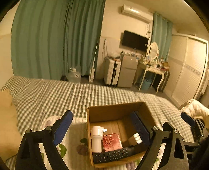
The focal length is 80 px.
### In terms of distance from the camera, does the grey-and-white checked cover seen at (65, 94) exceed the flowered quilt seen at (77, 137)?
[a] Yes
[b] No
a

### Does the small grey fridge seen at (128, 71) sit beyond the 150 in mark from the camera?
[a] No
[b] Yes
a

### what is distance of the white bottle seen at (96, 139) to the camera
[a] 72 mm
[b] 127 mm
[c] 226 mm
c

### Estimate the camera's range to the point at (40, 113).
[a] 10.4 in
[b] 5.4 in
a

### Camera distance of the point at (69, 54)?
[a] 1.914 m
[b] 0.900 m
a

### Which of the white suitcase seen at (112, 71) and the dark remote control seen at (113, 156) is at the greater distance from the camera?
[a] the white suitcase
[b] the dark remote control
a

